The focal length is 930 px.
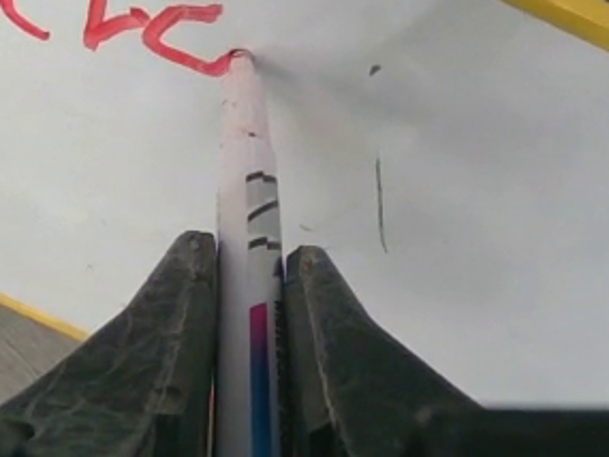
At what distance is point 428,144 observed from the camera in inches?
7.29

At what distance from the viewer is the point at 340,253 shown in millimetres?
225

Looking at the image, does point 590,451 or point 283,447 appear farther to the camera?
point 283,447

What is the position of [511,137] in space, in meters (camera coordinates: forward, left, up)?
(0.177, -0.039, 0.018)

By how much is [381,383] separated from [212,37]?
107 mm

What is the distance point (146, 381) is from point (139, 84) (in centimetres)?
11.9

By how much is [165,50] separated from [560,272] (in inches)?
3.84

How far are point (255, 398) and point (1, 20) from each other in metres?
0.120

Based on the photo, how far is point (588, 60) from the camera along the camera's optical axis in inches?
6.20

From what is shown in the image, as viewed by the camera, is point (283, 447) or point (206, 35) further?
point (206, 35)

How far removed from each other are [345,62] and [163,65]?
0.133 ft

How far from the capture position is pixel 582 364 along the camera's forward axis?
230 mm

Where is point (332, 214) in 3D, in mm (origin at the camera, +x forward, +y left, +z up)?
(213, -6, 4)

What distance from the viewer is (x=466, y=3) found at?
154 mm

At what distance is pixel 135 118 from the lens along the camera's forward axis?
207 millimetres

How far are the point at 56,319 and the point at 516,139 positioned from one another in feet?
0.617

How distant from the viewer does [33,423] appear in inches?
3.00

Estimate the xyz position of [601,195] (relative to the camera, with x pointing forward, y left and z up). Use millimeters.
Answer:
(182, -58, 7)

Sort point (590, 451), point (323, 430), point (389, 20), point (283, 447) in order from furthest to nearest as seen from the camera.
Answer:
point (389, 20)
point (283, 447)
point (323, 430)
point (590, 451)

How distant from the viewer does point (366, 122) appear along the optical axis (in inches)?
7.32

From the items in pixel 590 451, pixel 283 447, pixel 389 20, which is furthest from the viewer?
pixel 389 20

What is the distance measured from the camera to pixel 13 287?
0.303m
